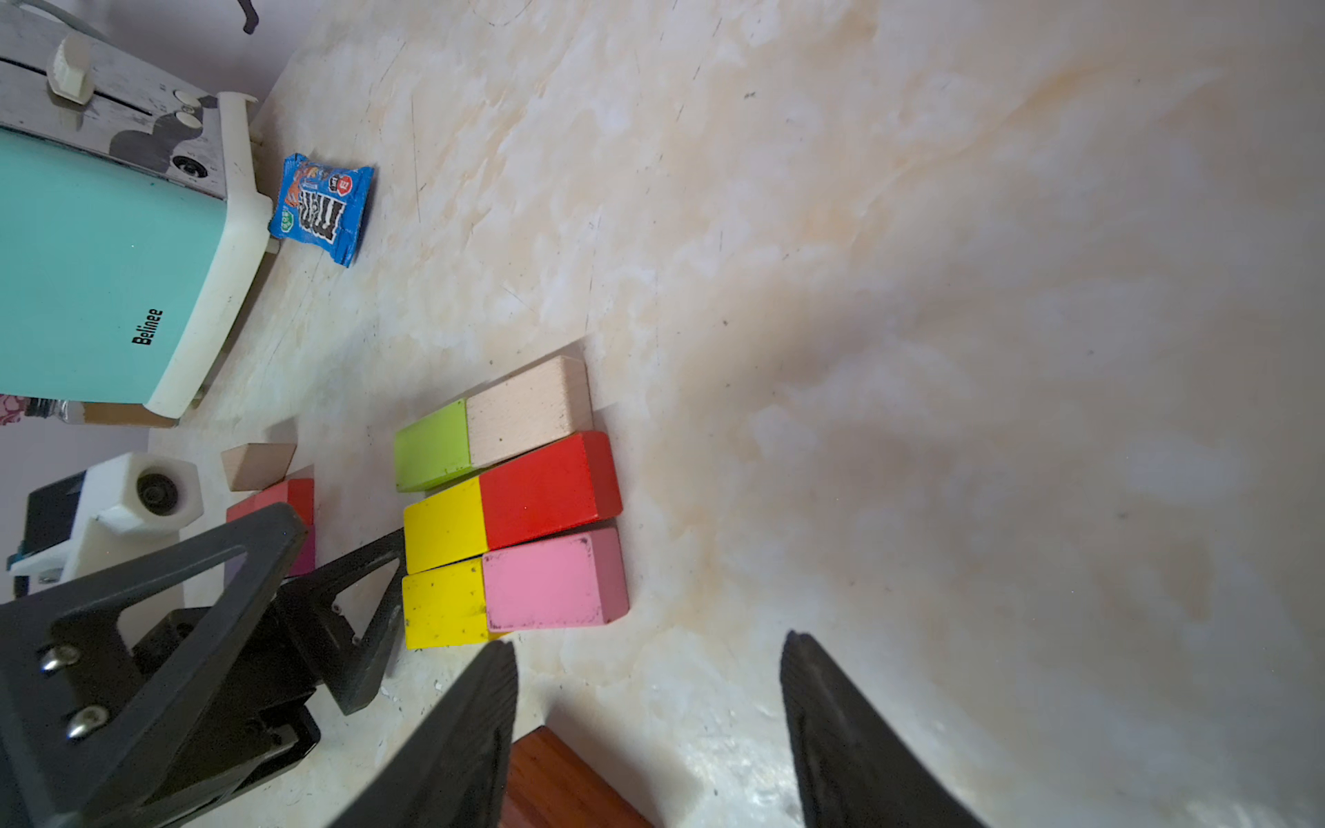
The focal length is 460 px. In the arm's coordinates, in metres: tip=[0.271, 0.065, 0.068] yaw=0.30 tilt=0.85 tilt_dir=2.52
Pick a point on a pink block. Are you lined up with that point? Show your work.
Pink block: pixel (554, 582)
Spot straight below the gripper: (757, 606)
Offset right in the image ≈ -0.071 m
Offset up in the image ≈ 0.001 m
Image right, in the arm's axes = (cos(yaw), sin(yaw)) = (cos(0.30), sin(0.30)) = (0.955, 0.296)
Image up, in the arm's axes = (-sin(yaw), cos(yaw)) = (-0.296, 0.955)
Move = offset right * image right + offset up * image up = -0.071 * (0.955, 0.296) + 0.001 * (-0.296, 0.955) = (-0.068, -0.020) m
Goal = tip + move = (0.271, 0.065) + (-0.068, -0.020) = (0.203, 0.045) m
Length of the move = sqrt((-0.068)^2 + (-0.020)^2) = 0.071 m
Lined up (within 0.02 m)? 0.071 >= 0.02, so no
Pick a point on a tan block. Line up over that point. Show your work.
Tan block: pixel (535, 409)
Spot straight below the gripper: (757, 606)
Offset right in the image ≈ -0.085 m
Offset up in the image ≈ 0.062 m
Image right, in the arm's axes = (cos(yaw), sin(yaw)) = (cos(0.30), sin(0.30)) = (0.955, 0.296)
Image up, in the arm's axes = (-sin(yaw), cos(yaw)) = (-0.296, 0.955)
Move = offset right * image right + offset up * image up = -0.085 * (0.955, 0.296) + 0.062 * (-0.296, 0.955) = (-0.100, 0.034) m
Goal = tip + move = (0.271, 0.065) + (-0.100, 0.034) = (0.171, 0.099) m
Length of the move = sqrt((-0.100)^2 + 0.034^2) = 0.106 m
Lined up already (within 0.02 m)? 0.106 >= 0.02, so no
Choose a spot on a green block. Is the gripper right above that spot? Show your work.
Green block: pixel (430, 444)
Spot straight below the gripper: (757, 606)
Offset right in the image ≈ -0.156 m
Offset up in the image ≈ 0.053 m
Image right, in the arm's axes = (cos(yaw), sin(yaw)) = (cos(0.30), sin(0.30)) = (0.955, 0.296)
Image up, in the arm's axes = (-sin(yaw), cos(yaw)) = (-0.296, 0.955)
Move = offset right * image right + offset up * image up = -0.156 * (0.955, 0.296) + 0.053 * (-0.296, 0.955) = (-0.165, 0.004) m
Goal = tip + move = (0.271, 0.065) + (-0.165, 0.004) = (0.106, 0.069) m
Length of the move = sqrt((-0.165)^2 + 0.004^2) = 0.165 m
Lined up (within 0.02 m)? 0.165 >= 0.02, so no
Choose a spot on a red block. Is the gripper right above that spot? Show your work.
Red block: pixel (554, 490)
Spot straight below the gripper: (757, 606)
Offset right in the image ≈ -0.073 m
Offset up in the image ≈ 0.032 m
Image right, in the arm's axes = (cos(yaw), sin(yaw)) = (cos(0.30), sin(0.30)) = (0.955, 0.296)
Image up, in the arm's axes = (-sin(yaw), cos(yaw)) = (-0.296, 0.955)
Move = offset right * image right + offset up * image up = -0.073 * (0.955, 0.296) + 0.032 * (-0.296, 0.955) = (-0.079, 0.009) m
Goal = tip + move = (0.271, 0.065) + (-0.079, 0.009) = (0.192, 0.074) m
Length of the move = sqrt((-0.079)^2 + 0.009^2) = 0.080 m
Lined up (within 0.02 m)? 0.080 >= 0.02, so no
